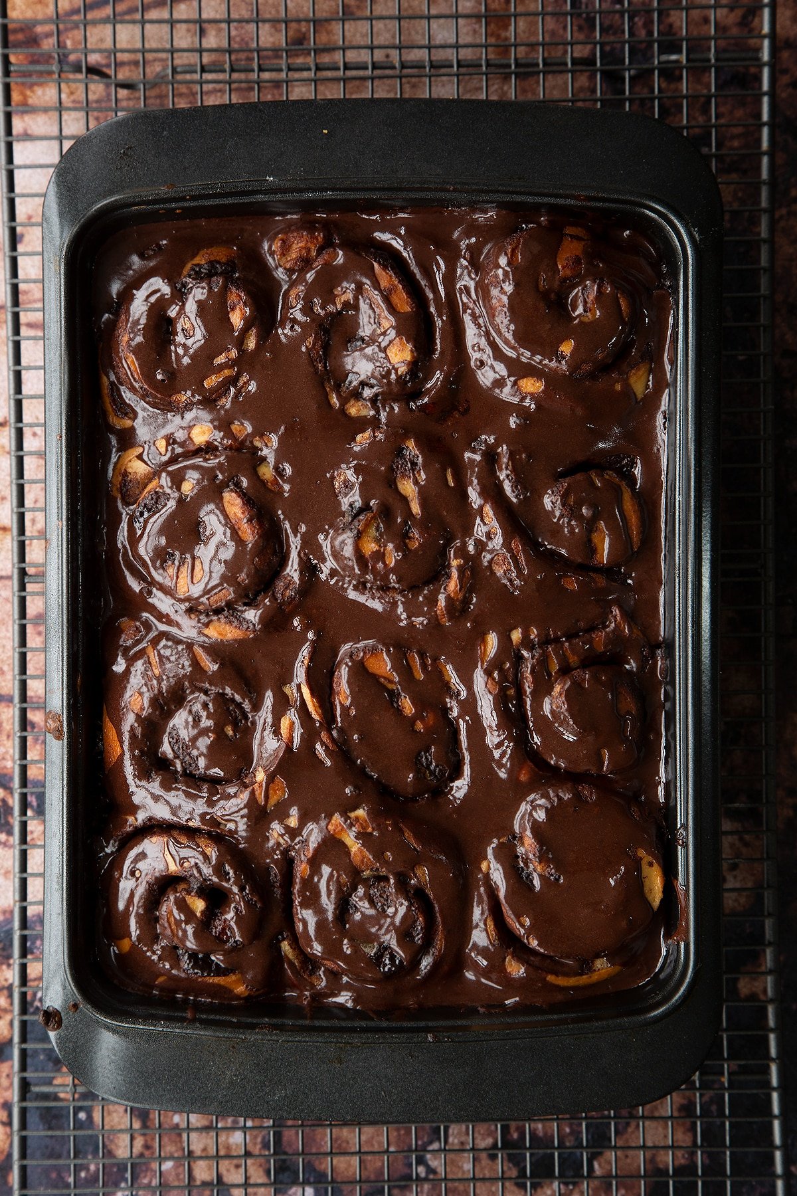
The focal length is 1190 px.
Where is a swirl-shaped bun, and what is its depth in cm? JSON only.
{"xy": [186, 732], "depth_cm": 44.3}
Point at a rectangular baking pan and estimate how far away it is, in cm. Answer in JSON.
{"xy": [329, 1040], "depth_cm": 43.1}
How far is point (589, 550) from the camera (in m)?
0.443
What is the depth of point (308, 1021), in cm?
44.2
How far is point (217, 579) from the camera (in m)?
0.439
